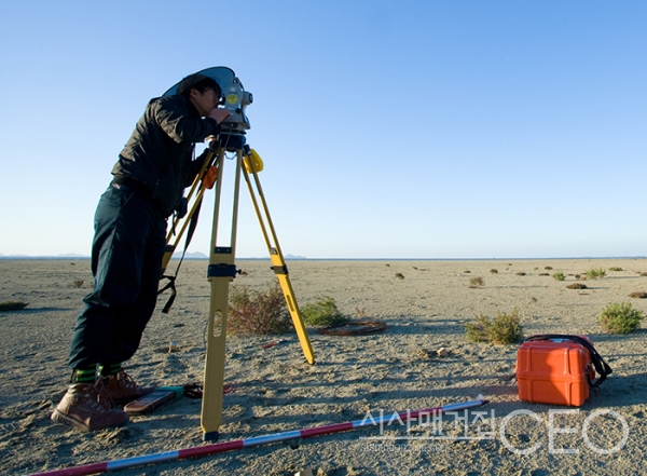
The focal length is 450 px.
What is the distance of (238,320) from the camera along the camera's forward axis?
597 cm

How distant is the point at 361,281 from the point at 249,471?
54.7 ft

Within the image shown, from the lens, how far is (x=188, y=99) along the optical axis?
3137 mm

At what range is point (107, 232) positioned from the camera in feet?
9.27

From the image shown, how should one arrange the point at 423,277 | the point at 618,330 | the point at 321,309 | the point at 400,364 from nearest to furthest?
the point at 400,364
the point at 618,330
the point at 321,309
the point at 423,277

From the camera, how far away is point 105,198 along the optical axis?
9.61 ft

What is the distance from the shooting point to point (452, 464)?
7.10 ft

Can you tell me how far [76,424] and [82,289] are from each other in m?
12.8

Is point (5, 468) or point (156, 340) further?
point (156, 340)

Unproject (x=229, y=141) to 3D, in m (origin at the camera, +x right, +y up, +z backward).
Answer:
(-0.67, 0.68, -3.16)

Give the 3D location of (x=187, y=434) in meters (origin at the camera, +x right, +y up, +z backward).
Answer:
(-0.79, -1.14, -2.58)

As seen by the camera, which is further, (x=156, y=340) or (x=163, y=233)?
(x=156, y=340)

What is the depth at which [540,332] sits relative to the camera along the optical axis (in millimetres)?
5598

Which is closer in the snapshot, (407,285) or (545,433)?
(545,433)

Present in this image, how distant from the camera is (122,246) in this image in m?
2.76

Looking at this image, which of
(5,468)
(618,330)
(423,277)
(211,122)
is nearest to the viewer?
(5,468)

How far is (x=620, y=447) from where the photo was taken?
7.51ft

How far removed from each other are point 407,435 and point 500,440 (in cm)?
50

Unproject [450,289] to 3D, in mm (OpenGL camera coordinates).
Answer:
(3678, -1503, -12961)

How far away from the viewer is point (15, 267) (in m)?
36.9

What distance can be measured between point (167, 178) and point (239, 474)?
6.05ft

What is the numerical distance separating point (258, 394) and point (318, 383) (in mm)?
529

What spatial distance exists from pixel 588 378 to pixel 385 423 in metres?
1.50
